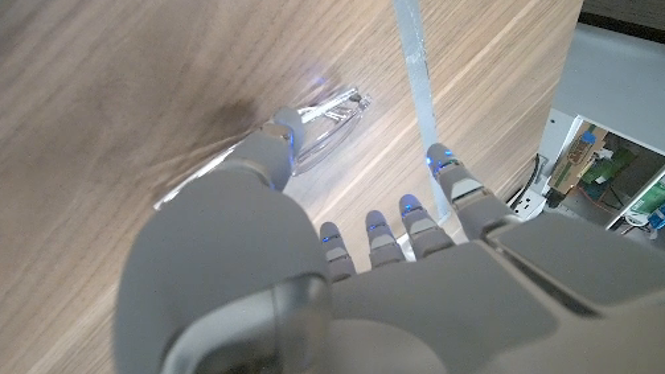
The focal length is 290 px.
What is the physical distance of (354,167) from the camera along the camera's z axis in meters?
0.257

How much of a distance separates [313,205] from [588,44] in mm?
1839

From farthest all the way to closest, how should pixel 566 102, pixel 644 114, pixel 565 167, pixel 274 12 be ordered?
pixel 565 167, pixel 566 102, pixel 644 114, pixel 274 12

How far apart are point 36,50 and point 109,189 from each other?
2.50 inches

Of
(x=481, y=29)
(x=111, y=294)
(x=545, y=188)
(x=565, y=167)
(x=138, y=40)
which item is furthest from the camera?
(x=545, y=188)

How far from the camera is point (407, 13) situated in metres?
0.197

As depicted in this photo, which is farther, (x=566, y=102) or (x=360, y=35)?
(x=566, y=102)

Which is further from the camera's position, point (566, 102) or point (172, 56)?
point (566, 102)

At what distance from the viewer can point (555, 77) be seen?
1.365 feet

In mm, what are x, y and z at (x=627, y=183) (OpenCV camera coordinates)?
(1681, -20, 1822)

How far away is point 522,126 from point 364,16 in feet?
1.222

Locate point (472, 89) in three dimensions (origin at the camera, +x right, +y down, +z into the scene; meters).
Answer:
(0.137, -0.089, 0.302)

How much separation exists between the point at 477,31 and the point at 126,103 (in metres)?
0.263

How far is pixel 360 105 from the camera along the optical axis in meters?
0.216

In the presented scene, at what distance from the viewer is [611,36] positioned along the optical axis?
4.751 feet

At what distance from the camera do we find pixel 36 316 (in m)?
0.154

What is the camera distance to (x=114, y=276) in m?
0.171

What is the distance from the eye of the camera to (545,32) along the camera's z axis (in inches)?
12.87

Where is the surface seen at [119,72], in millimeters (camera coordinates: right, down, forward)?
(-91, -45, 118)

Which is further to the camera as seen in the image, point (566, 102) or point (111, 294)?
point (566, 102)

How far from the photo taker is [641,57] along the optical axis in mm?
1359

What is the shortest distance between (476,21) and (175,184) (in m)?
0.253
